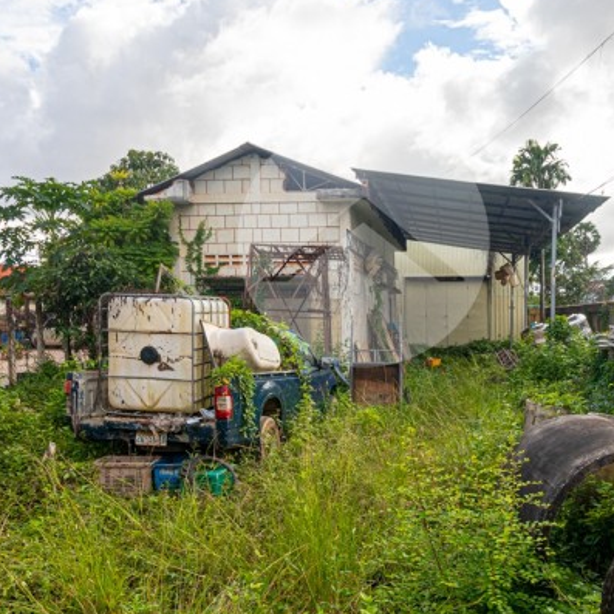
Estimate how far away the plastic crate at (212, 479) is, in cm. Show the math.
Edges: (194, 479), (235, 479)
Physical span ≈ 37.0 cm
Apparent span = 235 − 194 = 41 px
Focal length ≈ 630 px
Depth = focal length × physical span ÷ apparent span = 630 × 37.0 ÷ 41 = 568.5 cm
